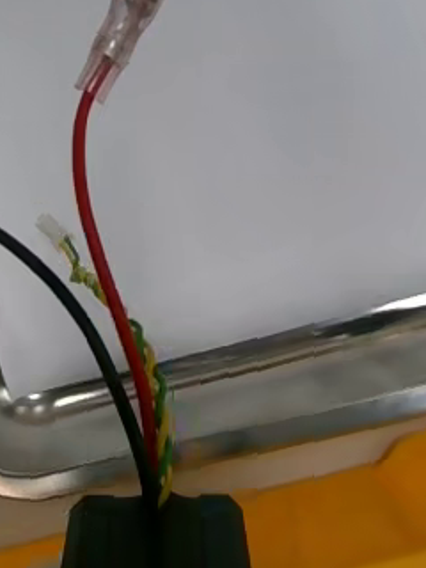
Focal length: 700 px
From the lens, the spot at (341,256) is about 25.3 cm away.
The camera is separated from the spot at (153,160) by 23.8 cm.
The spot at (352,528) appears at a camera distance of 25.2 cm.
The spot at (34,370) is at a depth of 26.9 cm.
The spot at (34,370) and the spot at (341,256) are 12.2 cm apart.
